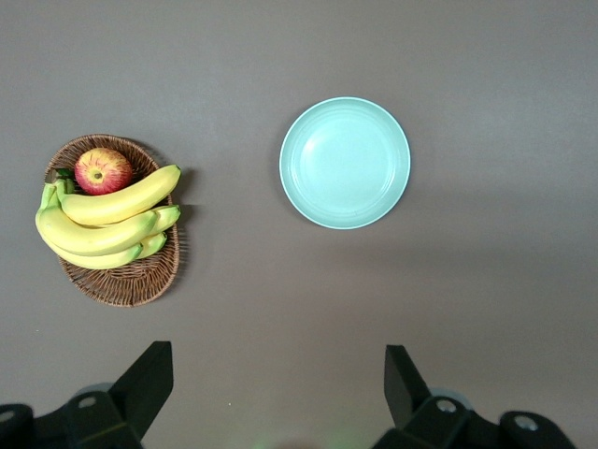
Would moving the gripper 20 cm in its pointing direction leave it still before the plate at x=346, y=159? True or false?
True.

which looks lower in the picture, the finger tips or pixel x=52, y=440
In the picture, pixel x=52, y=440 appears lower than the finger tips.

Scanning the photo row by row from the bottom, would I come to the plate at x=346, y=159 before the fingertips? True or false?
False.

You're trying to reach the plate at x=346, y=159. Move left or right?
I'd say right.

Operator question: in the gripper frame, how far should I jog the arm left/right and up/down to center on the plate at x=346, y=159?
You'd move 7.8 cm to the right and 13.4 cm up.

